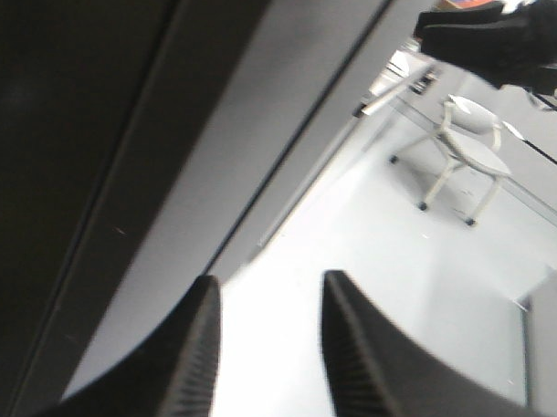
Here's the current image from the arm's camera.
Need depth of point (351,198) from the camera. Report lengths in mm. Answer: 2564
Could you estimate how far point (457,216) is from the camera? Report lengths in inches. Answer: 120.3
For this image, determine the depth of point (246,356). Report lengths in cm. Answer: 145.4
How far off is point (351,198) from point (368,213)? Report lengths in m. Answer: 0.129
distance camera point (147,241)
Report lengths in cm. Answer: 53.3
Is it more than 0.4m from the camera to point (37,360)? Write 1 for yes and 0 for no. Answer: 1
